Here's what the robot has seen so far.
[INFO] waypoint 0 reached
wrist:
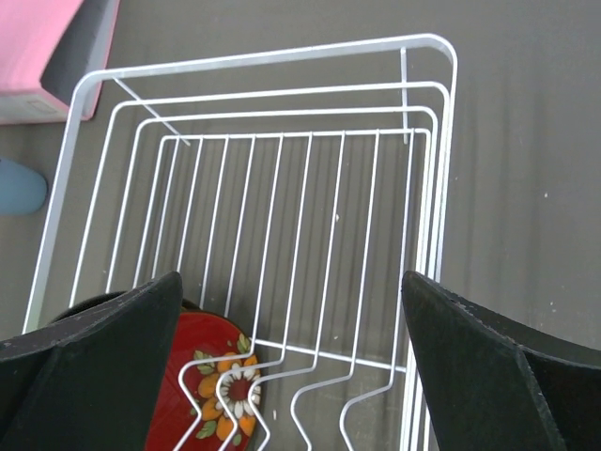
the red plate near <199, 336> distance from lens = 287 millimetres
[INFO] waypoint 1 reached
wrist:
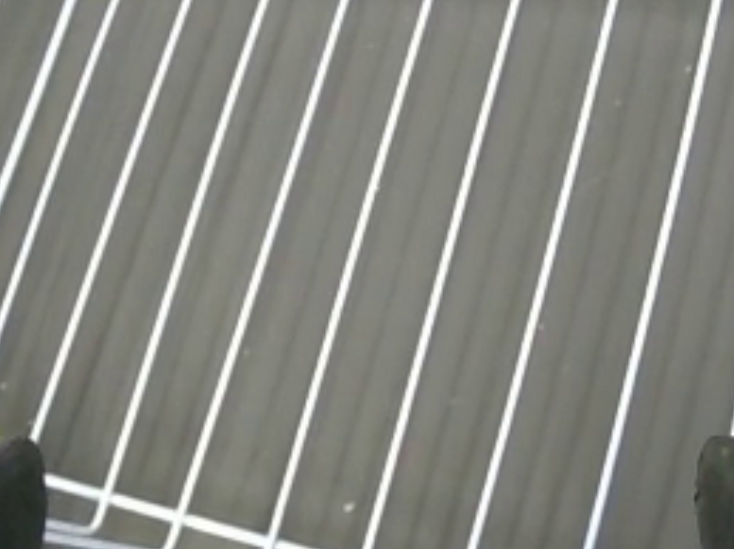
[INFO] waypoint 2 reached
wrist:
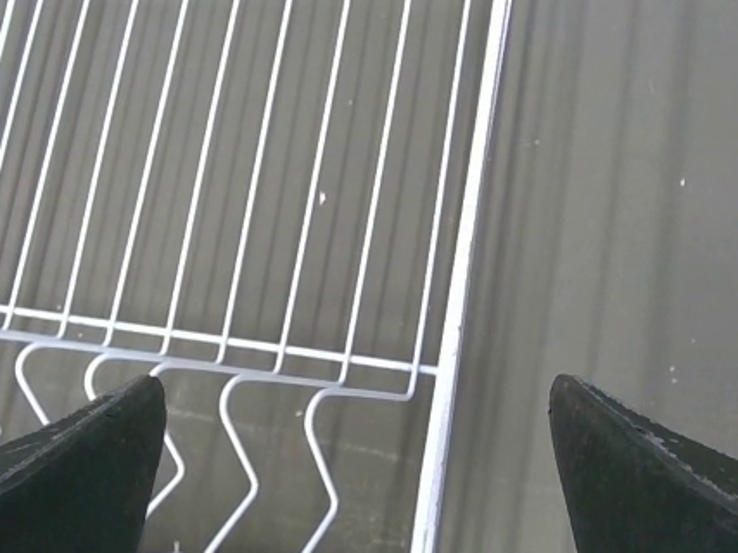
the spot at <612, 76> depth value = 321 millimetres
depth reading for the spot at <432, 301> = 319 millimetres
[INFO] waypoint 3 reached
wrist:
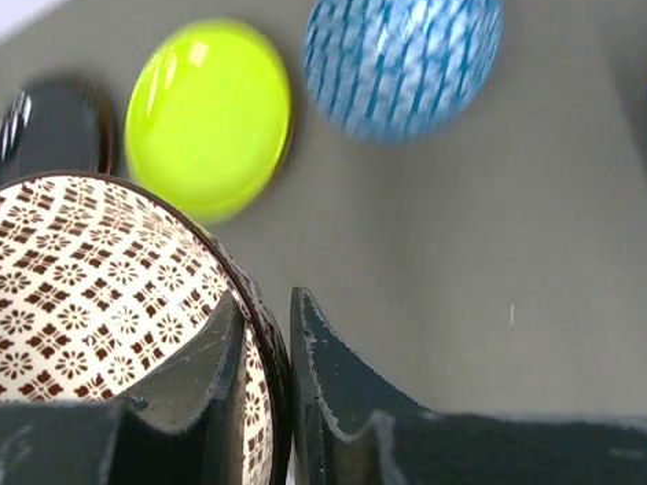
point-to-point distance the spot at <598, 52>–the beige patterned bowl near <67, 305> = 316 millimetres
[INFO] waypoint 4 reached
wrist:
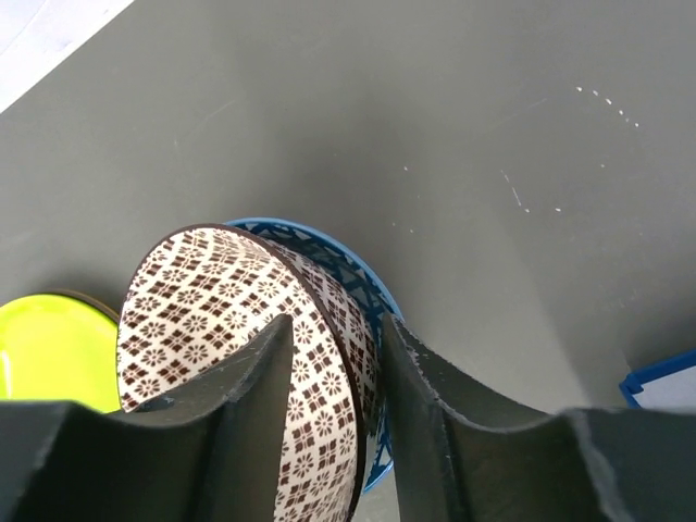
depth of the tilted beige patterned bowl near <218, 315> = 174 millimetres
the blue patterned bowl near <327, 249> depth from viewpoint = 155 millimetres
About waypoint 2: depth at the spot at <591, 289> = 304 millimetres
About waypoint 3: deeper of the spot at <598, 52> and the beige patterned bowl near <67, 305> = The spot at <598, 52>
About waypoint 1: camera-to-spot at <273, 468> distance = 354 millimetres
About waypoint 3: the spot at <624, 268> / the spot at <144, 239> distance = 275 millimetres
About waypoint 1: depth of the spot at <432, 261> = 358 millimetres
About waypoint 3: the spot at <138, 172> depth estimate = 438 millimetres
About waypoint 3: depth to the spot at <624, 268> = 317 millimetres
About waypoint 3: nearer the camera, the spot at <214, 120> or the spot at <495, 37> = The spot at <495, 37>
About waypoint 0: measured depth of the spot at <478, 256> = 296 millimetres
